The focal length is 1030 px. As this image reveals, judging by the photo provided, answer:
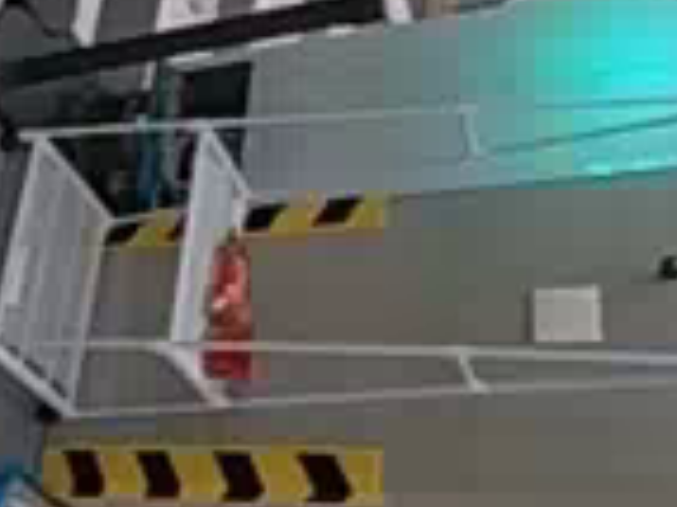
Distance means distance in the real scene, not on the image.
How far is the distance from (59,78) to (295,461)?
40.43 inches

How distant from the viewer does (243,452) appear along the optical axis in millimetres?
2224

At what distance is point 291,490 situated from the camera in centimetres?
219.3

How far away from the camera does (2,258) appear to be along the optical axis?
2272 millimetres

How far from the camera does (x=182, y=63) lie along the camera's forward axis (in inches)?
121.42

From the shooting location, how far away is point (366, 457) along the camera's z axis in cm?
215.1

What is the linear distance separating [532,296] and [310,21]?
0.729 metres

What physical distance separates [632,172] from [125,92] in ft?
4.513

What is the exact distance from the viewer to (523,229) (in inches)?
92.33

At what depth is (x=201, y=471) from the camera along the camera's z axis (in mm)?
2249

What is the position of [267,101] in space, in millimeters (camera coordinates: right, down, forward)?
(-198, -405, 2759)

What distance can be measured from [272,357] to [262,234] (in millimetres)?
337

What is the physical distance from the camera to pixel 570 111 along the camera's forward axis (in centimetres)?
244.5

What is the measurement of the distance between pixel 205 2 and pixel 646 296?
213.3 cm

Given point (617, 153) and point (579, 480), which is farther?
point (617, 153)

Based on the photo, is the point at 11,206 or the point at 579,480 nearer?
the point at 579,480

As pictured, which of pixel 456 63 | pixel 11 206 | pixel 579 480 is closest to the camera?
pixel 579 480

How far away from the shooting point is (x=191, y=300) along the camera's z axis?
2.091 meters

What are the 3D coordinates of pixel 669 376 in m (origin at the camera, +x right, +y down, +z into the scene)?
(0.560, 0.214, 1.968)

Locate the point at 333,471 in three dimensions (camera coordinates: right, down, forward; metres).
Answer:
(-0.021, 0.446, 2.170)

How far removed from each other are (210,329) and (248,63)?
39.90 inches

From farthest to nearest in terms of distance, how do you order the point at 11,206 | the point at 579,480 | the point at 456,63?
the point at 456,63, the point at 11,206, the point at 579,480
